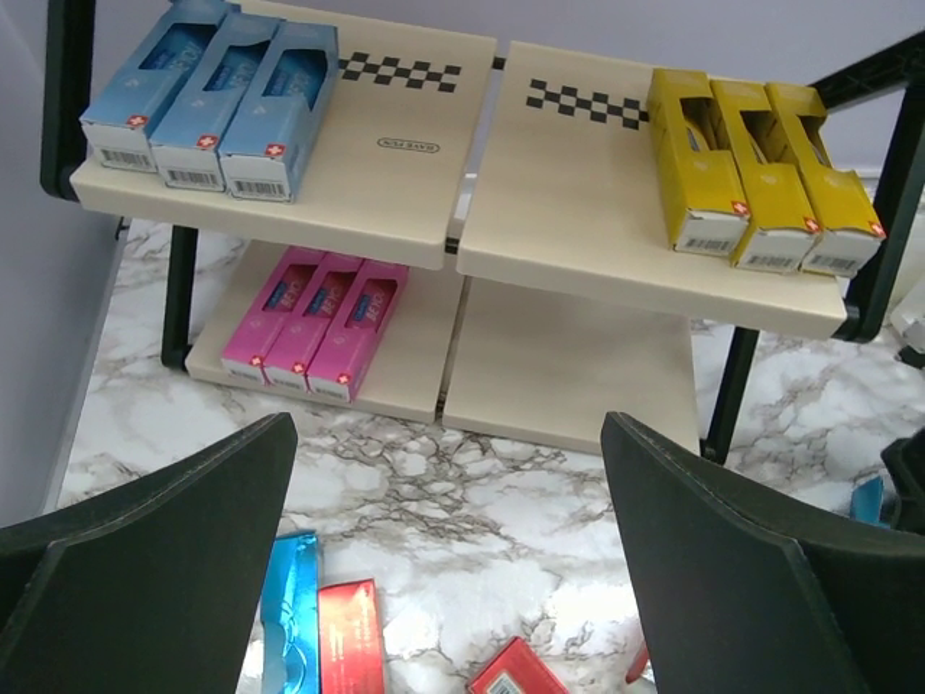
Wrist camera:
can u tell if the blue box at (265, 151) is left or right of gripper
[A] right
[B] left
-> B
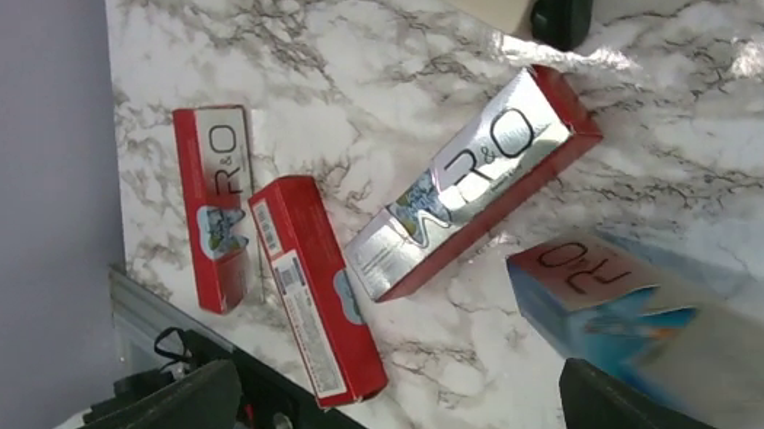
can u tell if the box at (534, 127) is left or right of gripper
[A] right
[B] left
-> A
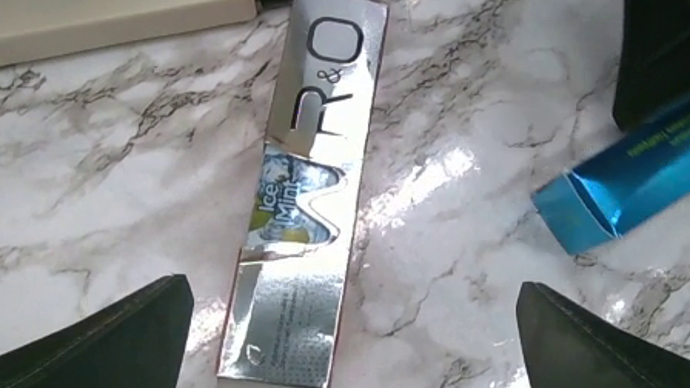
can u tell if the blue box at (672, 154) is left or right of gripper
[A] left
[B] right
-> B
